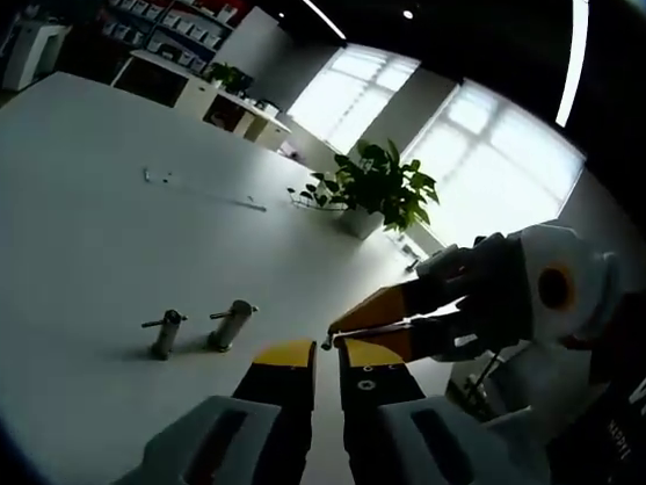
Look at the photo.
Relative to the camera, the spot at (186, 178) sits at a depth of 0.43 m.
Comparing how far the spot at (262, 134) and the spot at (386, 254) are from the camera, the nearer is the spot at (386, 254).
Of the spot at (287, 99) and the spot at (500, 147), the one sitting further away is the spot at (287, 99).
The camera depth at the spot at (186, 52) is 3.02 m.
As the crow flies, the spot at (386, 254) to the spot at (287, 99) is 4.18 m.
